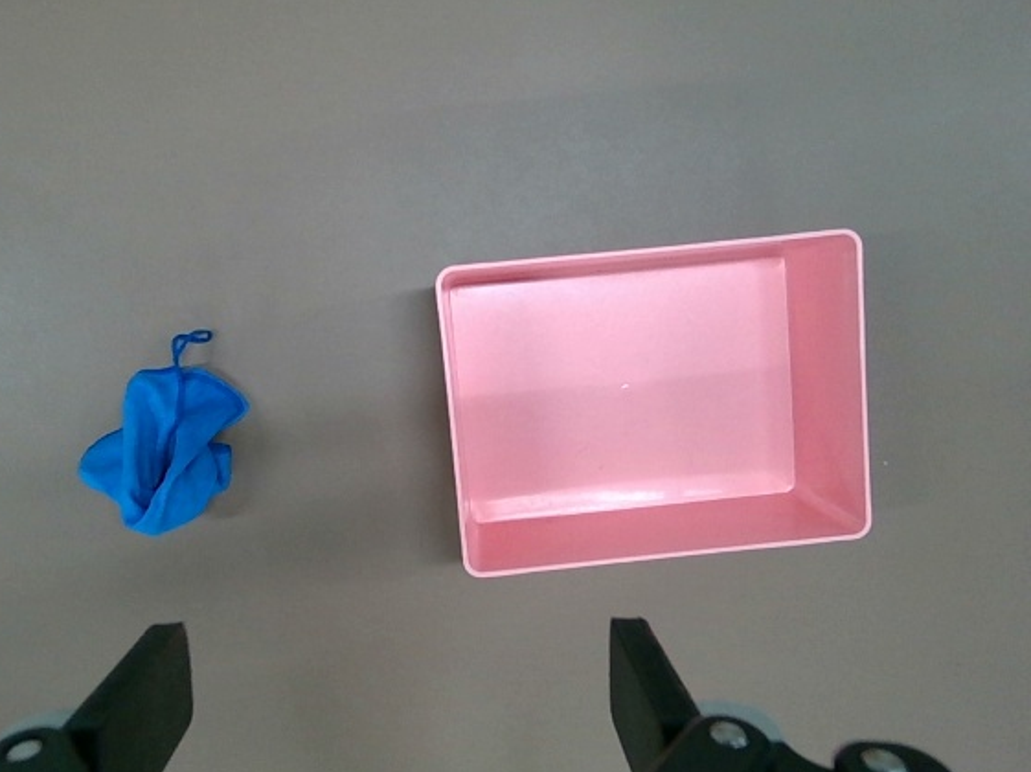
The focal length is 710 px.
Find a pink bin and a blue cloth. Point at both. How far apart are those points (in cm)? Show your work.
Pink bin: pixel (657, 403), depth ~ 63.2 cm
Blue cloth: pixel (162, 467), depth ~ 58.6 cm
Difference in the image plane ~ 42.5 cm
Depth difference = 63.2 - 58.6 = 4.6 cm
Straight-line distance = sqrt(difference in the image plane**2 + depth difference**2) = sqrt(42.5**2 + 4.6**2) = 42.7 cm
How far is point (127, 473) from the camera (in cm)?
56.7
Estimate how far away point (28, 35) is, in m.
0.595
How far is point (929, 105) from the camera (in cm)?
60.5
